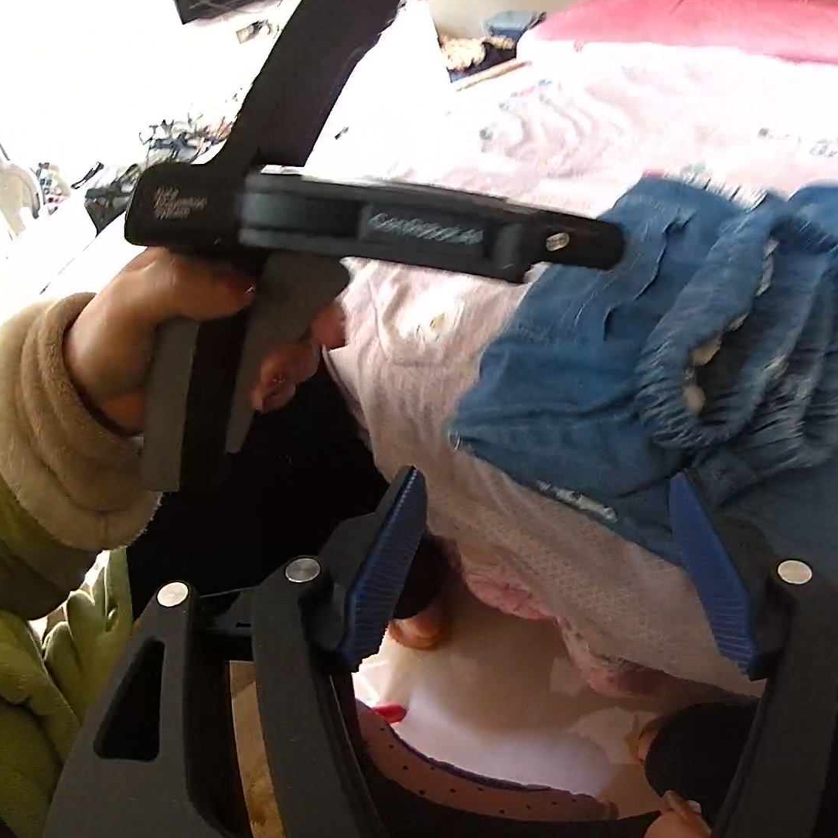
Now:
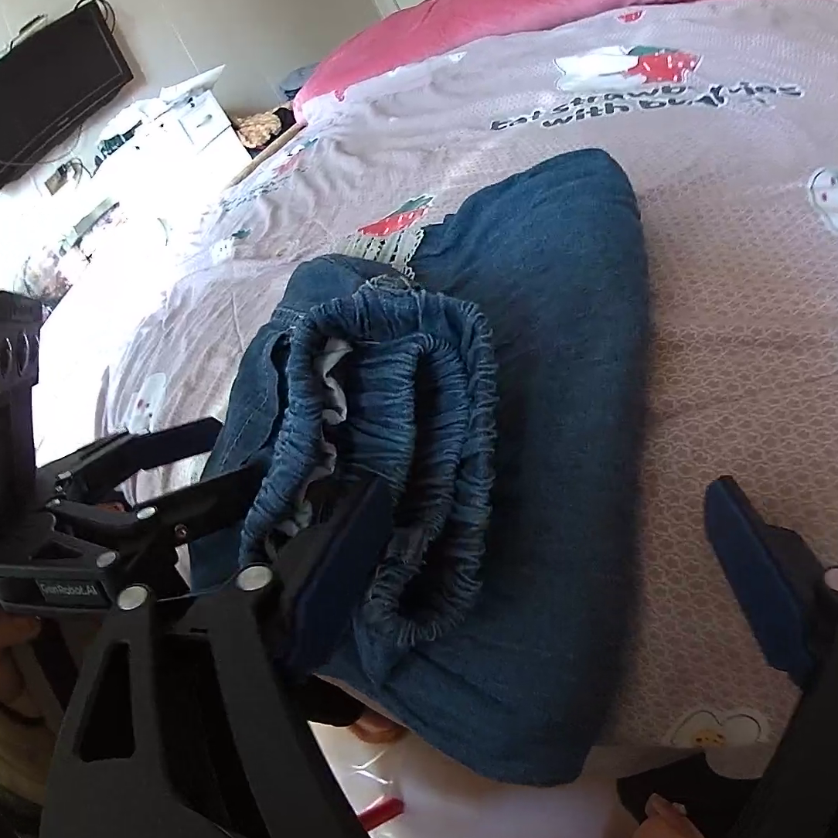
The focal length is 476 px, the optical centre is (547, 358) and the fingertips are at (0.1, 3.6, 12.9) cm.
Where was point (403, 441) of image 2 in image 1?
[801, 322]
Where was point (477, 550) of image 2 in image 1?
out of view
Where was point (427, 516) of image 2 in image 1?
[808, 379]
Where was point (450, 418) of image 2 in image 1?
[834, 321]
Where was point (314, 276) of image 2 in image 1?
[675, 189]
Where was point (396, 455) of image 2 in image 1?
[796, 330]
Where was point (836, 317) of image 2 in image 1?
out of view
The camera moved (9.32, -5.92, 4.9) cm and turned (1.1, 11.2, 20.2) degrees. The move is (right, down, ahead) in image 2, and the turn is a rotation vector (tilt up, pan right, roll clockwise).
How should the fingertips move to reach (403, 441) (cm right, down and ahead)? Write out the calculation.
In image 1: (801, 322)
Lens distortion: too large to triangulate
Depth by eye ≈ 12.1 cm
Right of the camera ≈ -3.8 cm
Down from the camera ≈ 2.2 cm
Offset = (right, down, depth) - fingertips = (-3.8, 2.2, 12.1) - (0.1, 3.6, 12.9) = (-3.9, -1.4, -0.8) cm
Between the fingers? maybe
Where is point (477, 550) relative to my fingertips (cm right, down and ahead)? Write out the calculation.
In image 1: out of view, so can't triangulate
Depth by eye ≈ 11.4 cm
Right of the camera ≈ -1.8 cm
Down from the camera ≈ 4.9 cm
Offset = (right, down, depth) - fingertips = (-1.8, 4.9, 11.4) - (0.1, 3.6, 12.9) = (-1.9, 1.3, -1.5) cm
Between the fingers? yes
